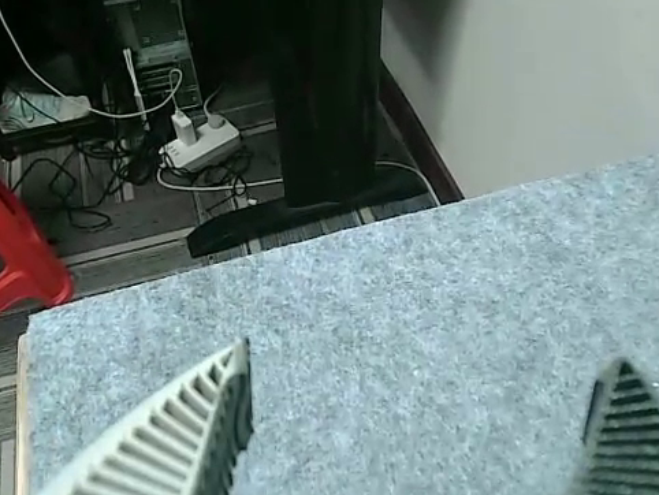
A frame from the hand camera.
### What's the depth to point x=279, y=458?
33 cm

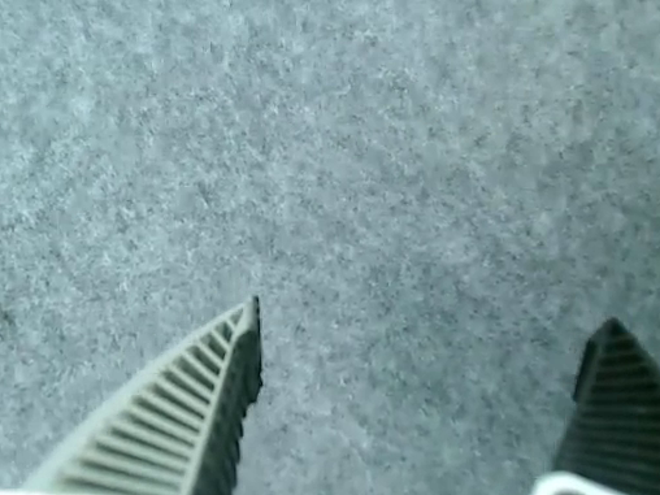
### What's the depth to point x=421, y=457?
18 cm

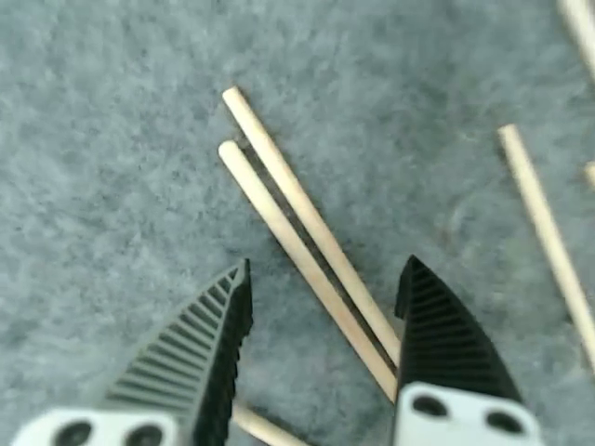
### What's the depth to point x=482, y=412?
7 cm

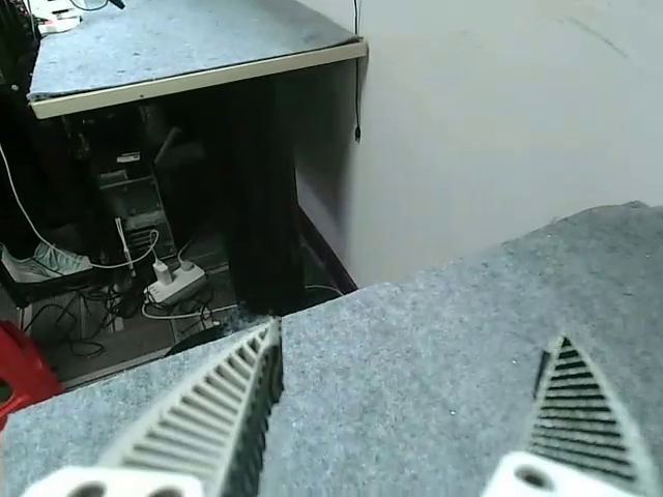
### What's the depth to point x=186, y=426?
8 cm

